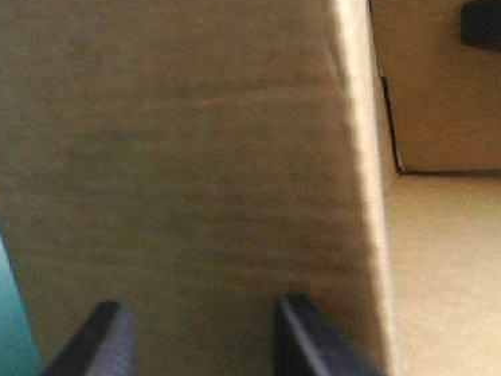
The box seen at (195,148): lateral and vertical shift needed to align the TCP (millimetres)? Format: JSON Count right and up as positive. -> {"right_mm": -2, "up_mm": 34}
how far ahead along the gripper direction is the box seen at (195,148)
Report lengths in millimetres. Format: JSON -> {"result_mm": 12}
